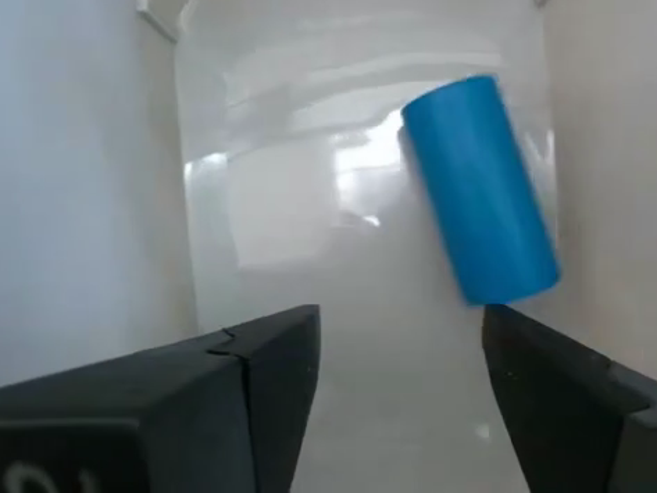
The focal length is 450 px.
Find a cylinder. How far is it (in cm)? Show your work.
Position in the image: (492, 229)
Opposite edges: (444, 87), (516, 298)
Span in pixels = sqrt((516 - 444)**2 + (298 - 87)**2) = 223 px
True span ~ 6.2 cm
Depth = focal length * true span / span in pixels = 450 * 6.2 / 223 = 12.5 cm
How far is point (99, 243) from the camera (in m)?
0.107
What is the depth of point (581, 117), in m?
0.132
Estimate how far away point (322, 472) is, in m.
0.153
